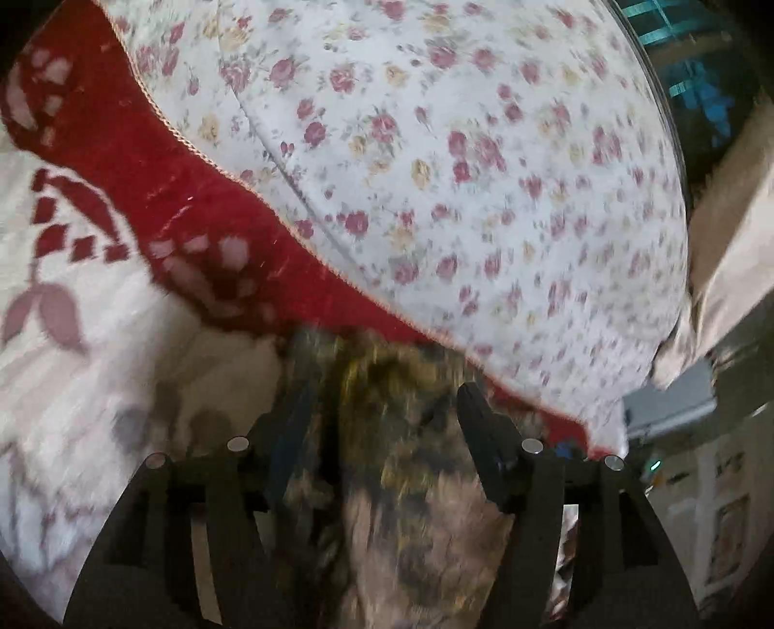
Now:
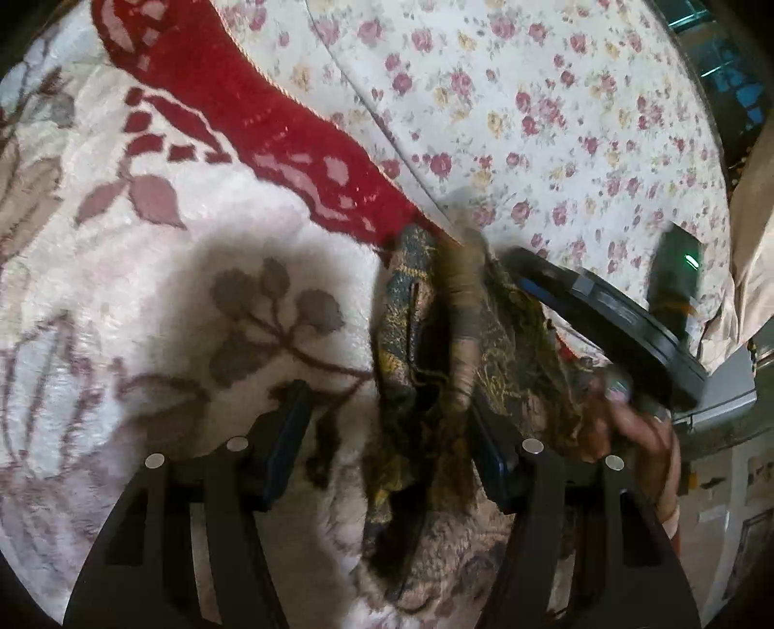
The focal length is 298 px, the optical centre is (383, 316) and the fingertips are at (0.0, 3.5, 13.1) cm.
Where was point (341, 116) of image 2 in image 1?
[250, 173]
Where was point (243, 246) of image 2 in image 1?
[138, 368]
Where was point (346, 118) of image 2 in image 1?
[256, 176]
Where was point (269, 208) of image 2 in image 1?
[159, 321]
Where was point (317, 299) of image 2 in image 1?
[210, 417]
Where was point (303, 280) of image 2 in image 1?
[196, 398]
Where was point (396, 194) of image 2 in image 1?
[307, 261]
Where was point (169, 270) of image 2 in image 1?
[79, 401]
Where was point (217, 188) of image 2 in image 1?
[112, 299]
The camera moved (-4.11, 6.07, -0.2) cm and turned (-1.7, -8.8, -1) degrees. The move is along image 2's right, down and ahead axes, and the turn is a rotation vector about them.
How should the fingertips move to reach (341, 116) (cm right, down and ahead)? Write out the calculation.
Same point in image 1: (250, 173)
Lens distortion: too large to triangulate
Estimated depth ≈ 24.8 cm
Right of the camera ≈ -4.2 cm
Down from the camera ≈ -20.1 cm
Offset = (right, down, depth) - fingertips = (-4.2, -20.1, 24.8) - (0.0, 3.5, 13.1) = (-4.2, -23.6, 11.7) cm
Between the fingers? no
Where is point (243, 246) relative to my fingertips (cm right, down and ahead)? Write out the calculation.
Same point in image 1: (138, 368)
Lens distortion: too large to triangulate
Estimated depth ≈ 13.3 cm
Right of the camera ≈ -6.9 cm
Down from the camera ≈ -3.5 cm
Offset = (right, down, depth) - fingertips = (-6.9, -3.5, 13.3) - (0.0, 3.5, 13.1) = (-6.9, -7.0, 0.2) cm
Between the fingers? no
